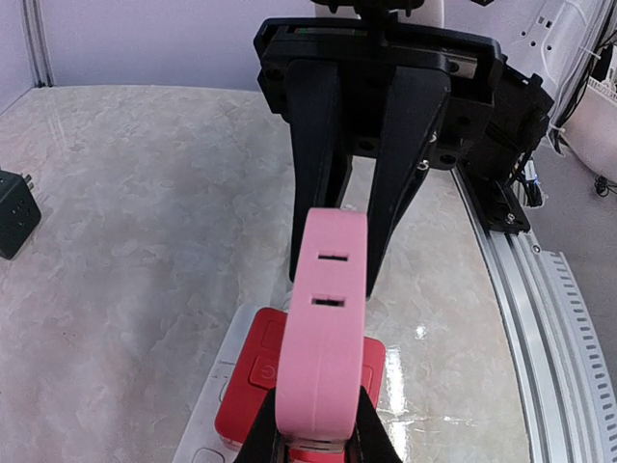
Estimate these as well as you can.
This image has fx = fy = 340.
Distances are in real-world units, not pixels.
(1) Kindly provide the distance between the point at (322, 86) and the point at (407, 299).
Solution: 20.2 centimetres.
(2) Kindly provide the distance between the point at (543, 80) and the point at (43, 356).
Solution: 51.7 centimetres.
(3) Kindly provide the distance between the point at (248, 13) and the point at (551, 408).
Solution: 62.4 centimetres.
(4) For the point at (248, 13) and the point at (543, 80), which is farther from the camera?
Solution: The point at (248, 13).
